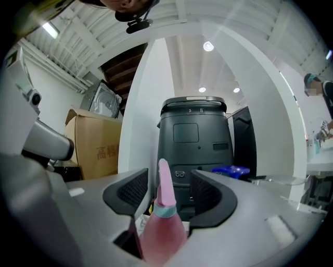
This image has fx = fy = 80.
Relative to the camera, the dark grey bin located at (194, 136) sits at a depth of 0.46 metres.
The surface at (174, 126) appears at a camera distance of 0.51 metres.
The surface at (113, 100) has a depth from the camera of 1.19 metres.
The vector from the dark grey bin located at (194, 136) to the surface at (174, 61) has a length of 5.53 metres.
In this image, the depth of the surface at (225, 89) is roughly 4.64 metres.
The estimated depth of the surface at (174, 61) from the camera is 3.88 metres.
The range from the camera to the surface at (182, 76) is 4.73 metres.
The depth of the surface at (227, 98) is 5.10 metres.
